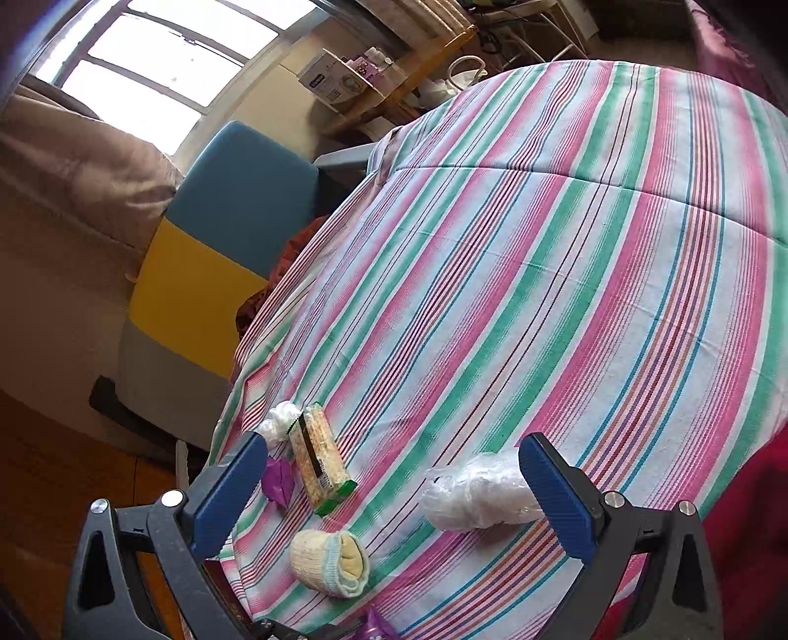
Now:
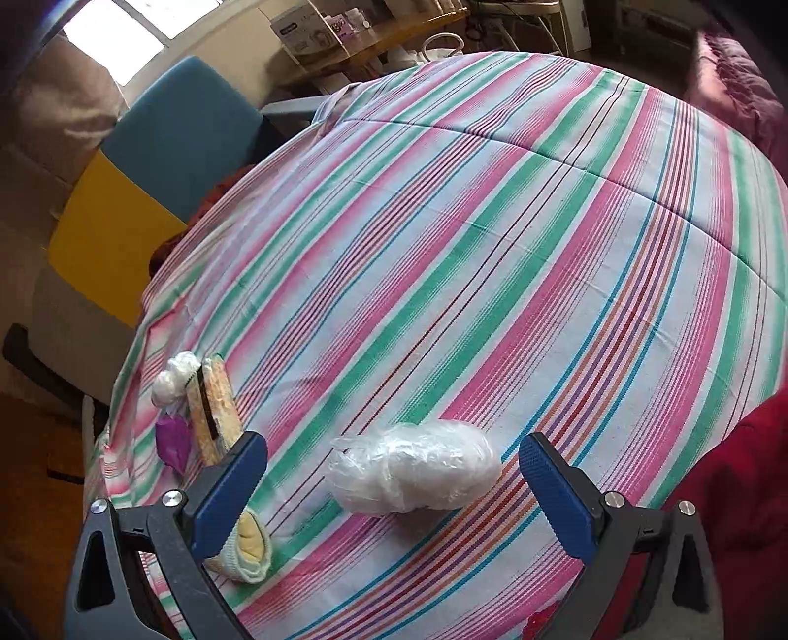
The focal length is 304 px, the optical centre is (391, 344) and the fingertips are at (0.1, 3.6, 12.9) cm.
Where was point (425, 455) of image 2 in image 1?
[498, 479]
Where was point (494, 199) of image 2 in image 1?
[545, 234]
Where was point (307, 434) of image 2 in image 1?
[402, 468]
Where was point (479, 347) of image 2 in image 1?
[545, 379]
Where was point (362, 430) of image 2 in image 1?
[450, 461]
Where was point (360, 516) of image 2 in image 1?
[449, 534]
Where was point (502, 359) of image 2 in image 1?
[565, 388]
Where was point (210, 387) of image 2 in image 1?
[313, 432]
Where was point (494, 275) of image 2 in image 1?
[553, 311]
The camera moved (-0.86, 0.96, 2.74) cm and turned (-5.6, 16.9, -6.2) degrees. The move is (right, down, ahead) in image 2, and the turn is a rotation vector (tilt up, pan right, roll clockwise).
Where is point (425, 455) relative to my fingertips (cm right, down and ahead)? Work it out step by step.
In image 1: (498, 479)
Lens distortion: too large to triangulate
Depth by eye ~ 11.1 cm
Right of the camera ~ 1.3 cm
Down from the camera ~ 4.3 cm
Offset = (right, down, depth) - fingertips = (1.3, 4.3, 11.1) - (0.1, 3.6, 12.9) = (1.2, 0.7, -1.8) cm
Between the fingers? yes
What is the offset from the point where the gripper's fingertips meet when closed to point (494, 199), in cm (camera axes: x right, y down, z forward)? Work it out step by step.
In image 1: (545, 234)
Lens distortion: too large to triangulate
Depth by eye ~ 18.5 cm
Right of the camera ~ 7.2 cm
Down from the camera ~ -10.2 cm
Offset = (right, down, depth) - fingertips = (7.2, -10.2, 18.5) - (0.1, 3.6, 12.9) = (7.1, -13.8, 5.6) cm
Between the fingers? no
